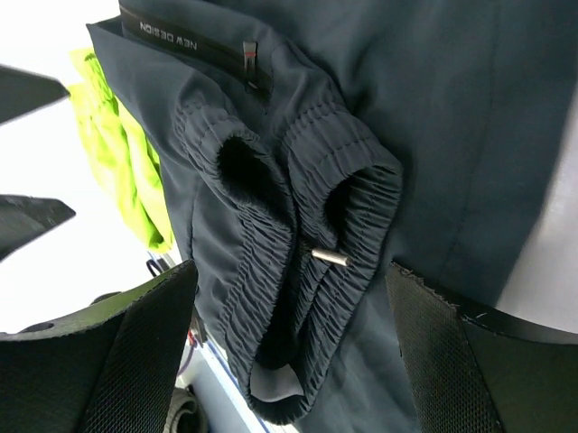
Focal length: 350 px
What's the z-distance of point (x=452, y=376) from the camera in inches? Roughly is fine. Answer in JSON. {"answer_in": 3}
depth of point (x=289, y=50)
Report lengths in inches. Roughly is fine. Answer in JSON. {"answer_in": 6}
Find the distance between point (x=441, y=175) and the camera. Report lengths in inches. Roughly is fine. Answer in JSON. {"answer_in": 5}
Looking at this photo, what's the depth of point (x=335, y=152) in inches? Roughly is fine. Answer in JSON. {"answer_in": 5}
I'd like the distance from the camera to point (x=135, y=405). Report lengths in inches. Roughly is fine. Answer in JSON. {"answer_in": 4}
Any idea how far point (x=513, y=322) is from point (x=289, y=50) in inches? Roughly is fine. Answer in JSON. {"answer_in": 5}
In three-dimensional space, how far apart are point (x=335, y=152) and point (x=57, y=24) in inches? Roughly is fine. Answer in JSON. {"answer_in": 28}
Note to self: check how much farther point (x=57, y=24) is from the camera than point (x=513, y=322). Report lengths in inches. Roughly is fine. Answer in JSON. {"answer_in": 21}
